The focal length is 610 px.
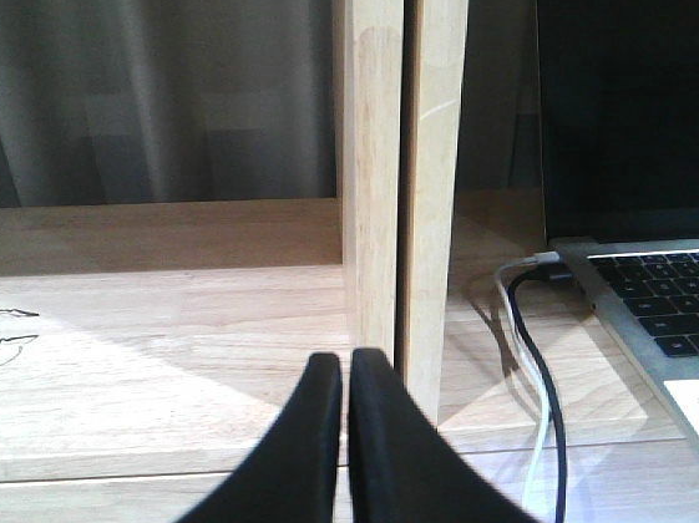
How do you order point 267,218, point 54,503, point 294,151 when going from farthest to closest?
1. point 294,151
2. point 267,218
3. point 54,503

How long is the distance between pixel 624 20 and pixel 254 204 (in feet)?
1.10

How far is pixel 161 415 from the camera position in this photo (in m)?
0.33

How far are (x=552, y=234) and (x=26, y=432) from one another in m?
0.37

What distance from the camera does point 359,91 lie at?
0.23 metres

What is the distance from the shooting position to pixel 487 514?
6.7 cm

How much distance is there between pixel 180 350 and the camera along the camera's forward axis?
381 millimetres

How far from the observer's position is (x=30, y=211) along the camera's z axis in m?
0.56

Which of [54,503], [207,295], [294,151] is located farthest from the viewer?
[294,151]

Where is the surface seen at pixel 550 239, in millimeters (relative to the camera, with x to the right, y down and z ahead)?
(153, -17, 471)

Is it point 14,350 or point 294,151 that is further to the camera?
point 294,151

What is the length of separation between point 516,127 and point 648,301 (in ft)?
0.90

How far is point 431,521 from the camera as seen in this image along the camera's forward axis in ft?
0.22

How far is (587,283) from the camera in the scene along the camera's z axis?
42.0 cm

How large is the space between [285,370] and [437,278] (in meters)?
0.13

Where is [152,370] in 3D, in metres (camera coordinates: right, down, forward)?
(-0.115, 0.064, 0.364)

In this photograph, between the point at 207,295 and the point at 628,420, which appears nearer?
the point at 628,420

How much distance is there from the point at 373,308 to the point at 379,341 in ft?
0.06

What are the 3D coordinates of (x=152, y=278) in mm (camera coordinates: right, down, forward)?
(-145, 12, 455)

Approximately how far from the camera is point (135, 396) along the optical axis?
346 mm

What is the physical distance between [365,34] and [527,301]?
26.1cm

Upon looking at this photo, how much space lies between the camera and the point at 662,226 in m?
0.48

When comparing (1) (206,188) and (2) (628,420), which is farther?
(1) (206,188)
